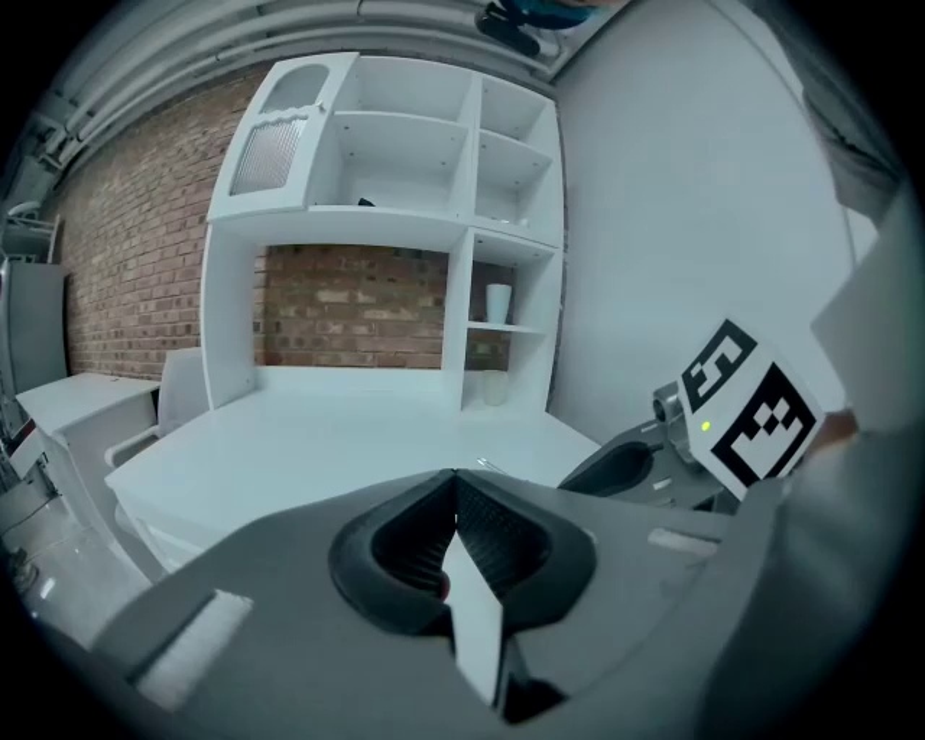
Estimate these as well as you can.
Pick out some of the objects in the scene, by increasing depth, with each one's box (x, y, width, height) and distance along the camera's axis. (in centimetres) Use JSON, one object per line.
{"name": "white cup", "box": [481, 370, 28, 36], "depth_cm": 64.3}
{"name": "white cup", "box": [487, 283, 25, 41], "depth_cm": 64.6}

